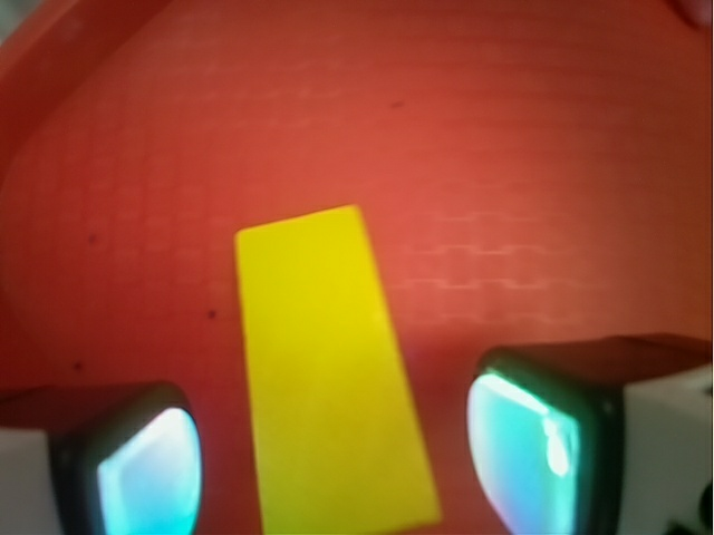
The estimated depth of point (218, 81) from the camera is 120 mm.
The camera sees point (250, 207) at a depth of 114 mm.
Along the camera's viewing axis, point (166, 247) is 113 mm out.
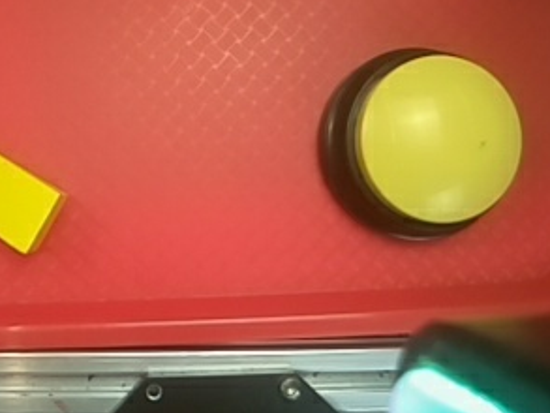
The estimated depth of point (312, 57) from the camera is 348 mm.
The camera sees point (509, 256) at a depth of 362 mm.
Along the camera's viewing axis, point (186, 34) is 336 mm out.
